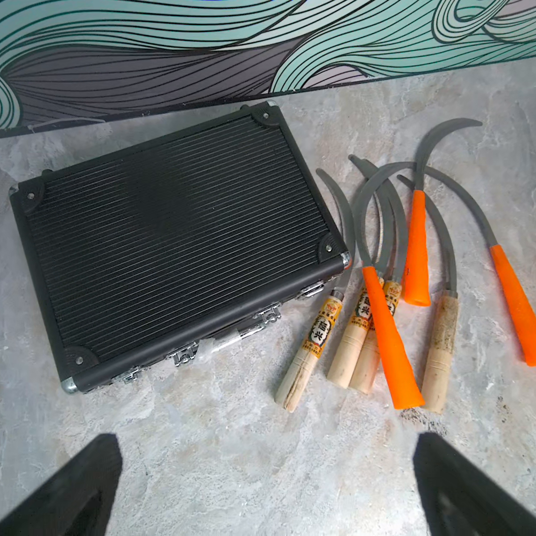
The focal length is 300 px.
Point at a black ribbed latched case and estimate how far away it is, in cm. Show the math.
Pixel: (183, 231)
Edge pixels: (36, 294), (312, 180)
Span in the image = sqrt((312 - 36)^2 + (294 - 180)^2) = 299 px
True span: about 29.1 cm
Depth = focal length * true span / span in the image = 300 * 29.1 / 299 = 29.2 cm
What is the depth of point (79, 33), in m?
0.321
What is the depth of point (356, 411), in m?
0.339
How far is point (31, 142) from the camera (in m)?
0.378
